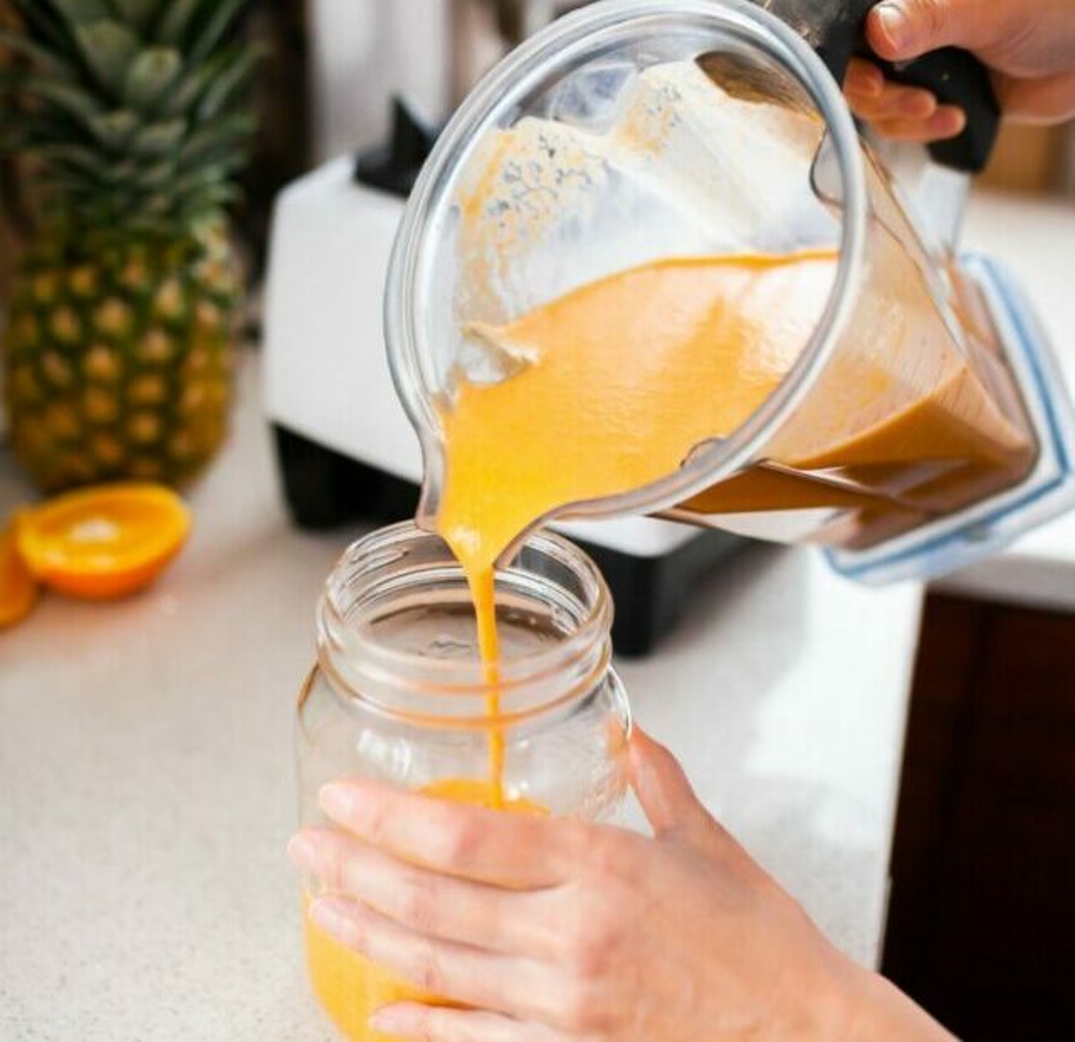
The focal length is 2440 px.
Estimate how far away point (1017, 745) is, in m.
1.167
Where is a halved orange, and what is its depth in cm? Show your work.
Pixel: (103, 538)
Edges: (22, 553), (190, 523)
Size in pixels = sqrt((190 - 22)^2 + (553 - 523)^2) = 171 px
Real size ≈ 6.9 cm
Distance = focal length * real size / size in pixels = 2440 * 6.9 / 171 = 98.5 cm
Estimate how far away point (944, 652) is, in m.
1.146
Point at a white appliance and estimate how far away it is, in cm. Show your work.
Pixel: (361, 399)
Edges: (271, 242), (649, 646)
Size in pixels = sqrt((649 - 271)^2 + (646 - 242)^2) = 553 px
Real size ≈ 22.0 cm
Distance = focal length * real size / size in pixels = 2440 * 22.0 / 553 = 97.1 cm
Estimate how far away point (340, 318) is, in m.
0.968
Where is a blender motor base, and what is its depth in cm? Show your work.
Pixel: (395, 498)
Edges: (281, 471), (687, 595)
Size in pixels = sqrt((687 - 281)^2 + (595 - 471)^2) = 425 px
Real size ≈ 17.2 cm
Distance = focal length * real size / size in pixels = 2440 * 17.2 / 425 = 98.7 cm
